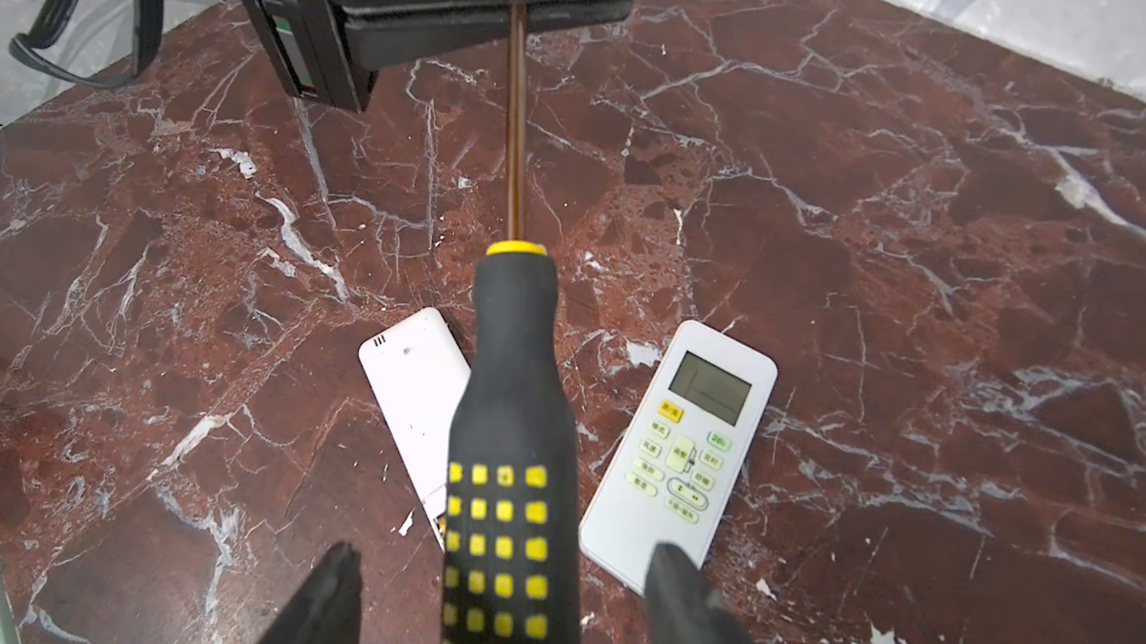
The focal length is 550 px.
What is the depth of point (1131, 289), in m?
0.307
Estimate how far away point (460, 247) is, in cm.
37.6
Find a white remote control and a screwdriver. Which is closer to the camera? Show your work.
White remote control: at (665, 489), depth: about 26.7 cm
Screwdriver: at (513, 566), depth: about 8.9 cm
Compare the depths: 8.9 < 26.7
Answer: screwdriver
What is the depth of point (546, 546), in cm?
9.0
